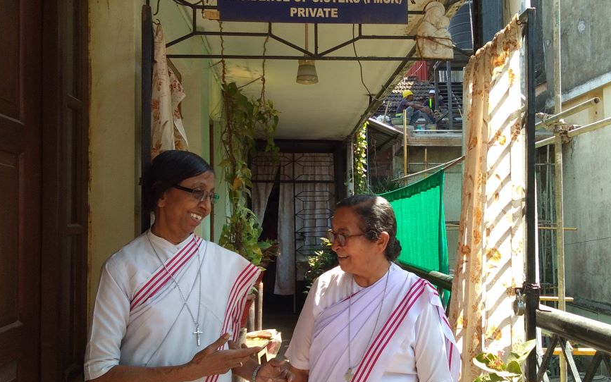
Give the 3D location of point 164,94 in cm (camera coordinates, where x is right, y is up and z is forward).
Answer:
(-63, 43, 240)

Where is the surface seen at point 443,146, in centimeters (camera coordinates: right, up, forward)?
(272, 88, 1045)

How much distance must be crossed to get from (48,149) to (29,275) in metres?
0.43

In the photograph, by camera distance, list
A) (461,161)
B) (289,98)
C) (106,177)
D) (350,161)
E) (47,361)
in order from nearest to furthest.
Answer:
(47,361)
(106,177)
(461,161)
(289,98)
(350,161)

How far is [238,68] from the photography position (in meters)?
5.06

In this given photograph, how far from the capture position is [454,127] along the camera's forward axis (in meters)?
14.4

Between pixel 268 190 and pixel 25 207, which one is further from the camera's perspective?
pixel 268 190

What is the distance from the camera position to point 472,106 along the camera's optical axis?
102 inches

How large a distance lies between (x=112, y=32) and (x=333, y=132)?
5.95 m

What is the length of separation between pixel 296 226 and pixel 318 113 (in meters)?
2.64

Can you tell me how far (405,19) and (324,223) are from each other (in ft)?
21.8

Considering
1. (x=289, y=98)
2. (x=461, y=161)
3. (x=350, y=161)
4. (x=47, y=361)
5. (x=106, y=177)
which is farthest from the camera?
(x=350, y=161)

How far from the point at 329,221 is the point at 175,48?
19.0 feet

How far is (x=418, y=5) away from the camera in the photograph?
393cm

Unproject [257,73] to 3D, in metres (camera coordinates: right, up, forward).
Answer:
(-0.47, 1.15, 5.22)

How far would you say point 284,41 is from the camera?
2708 mm

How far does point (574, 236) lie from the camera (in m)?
8.55

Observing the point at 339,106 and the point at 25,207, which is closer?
the point at 25,207

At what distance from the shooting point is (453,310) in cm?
264

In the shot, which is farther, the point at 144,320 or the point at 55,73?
the point at 55,73

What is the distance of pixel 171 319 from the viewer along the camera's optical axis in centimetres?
158

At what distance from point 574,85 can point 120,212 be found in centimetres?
812

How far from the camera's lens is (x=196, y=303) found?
164 centimetres
